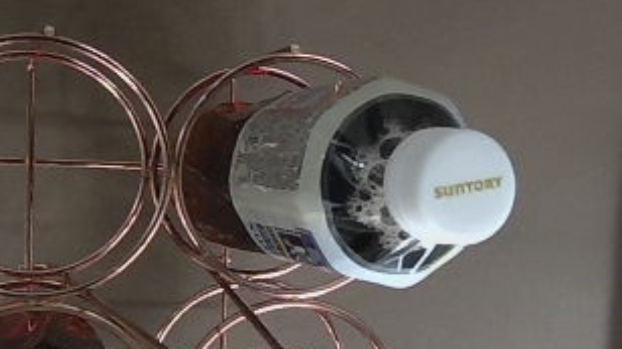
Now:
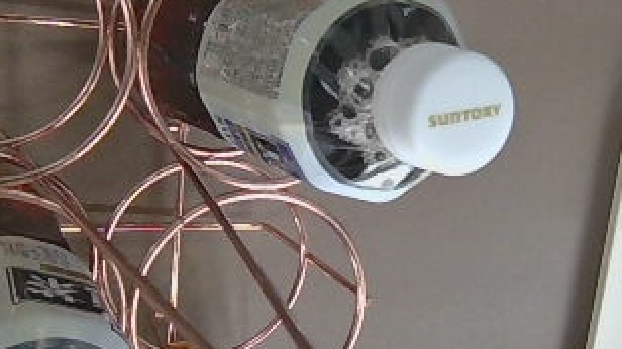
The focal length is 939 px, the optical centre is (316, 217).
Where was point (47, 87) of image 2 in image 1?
[98, 216]
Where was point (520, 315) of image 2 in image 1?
out of view
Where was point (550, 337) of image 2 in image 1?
out of view
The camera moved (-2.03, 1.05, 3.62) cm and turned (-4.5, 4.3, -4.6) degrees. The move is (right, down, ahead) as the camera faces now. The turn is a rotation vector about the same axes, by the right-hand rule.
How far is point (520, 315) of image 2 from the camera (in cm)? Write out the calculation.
In image 1: out of view, so can't triangulate
Estimated depth ≈ 50.3 cm
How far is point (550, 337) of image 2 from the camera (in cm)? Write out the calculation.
In image 1: out of view, so can't triangulate
Estimated depth ≈ 51.3 cm
